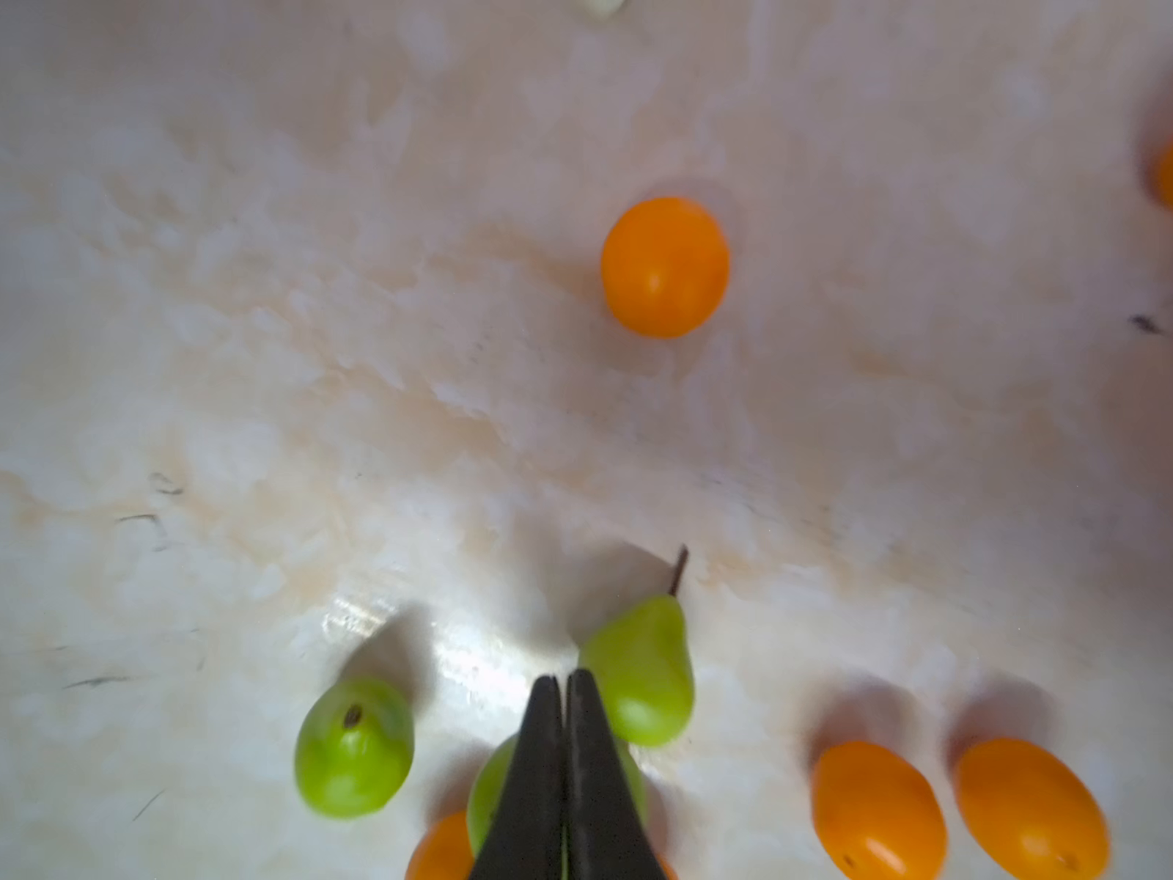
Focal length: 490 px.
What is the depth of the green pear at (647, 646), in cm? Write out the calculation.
Actual span ≈ 2.8 cm
Endpoints: (581, 650), (687, 645)
Span in pixels = √((687 − 581)² + (650 − 645)²) = 106 px
Depth = focal length × actual span / span in pixels = 490 × 2.8 / 106 = 12.9 cm
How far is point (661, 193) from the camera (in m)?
0.142
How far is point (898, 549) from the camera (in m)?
0.151
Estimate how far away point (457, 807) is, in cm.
15.2
